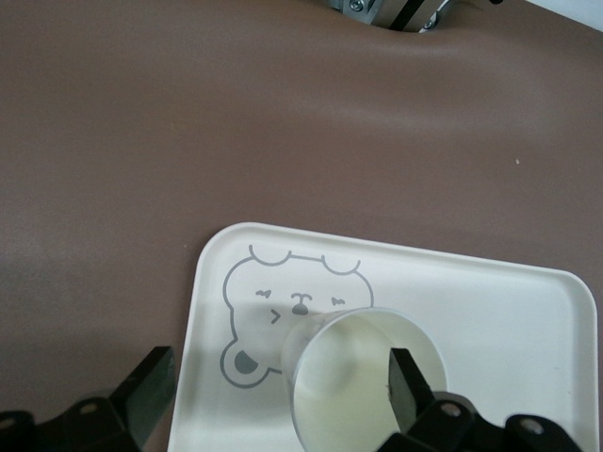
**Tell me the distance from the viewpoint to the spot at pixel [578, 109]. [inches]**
Approx. 12.9in.

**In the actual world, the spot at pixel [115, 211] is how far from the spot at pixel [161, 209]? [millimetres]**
Approx. 28mm.

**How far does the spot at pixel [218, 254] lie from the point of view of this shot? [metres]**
Approx. 0.234m.

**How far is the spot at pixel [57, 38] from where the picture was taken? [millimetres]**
Approx. 234mm.

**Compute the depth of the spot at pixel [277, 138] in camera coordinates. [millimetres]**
Approx. 258mm.

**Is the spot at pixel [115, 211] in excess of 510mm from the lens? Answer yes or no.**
No.

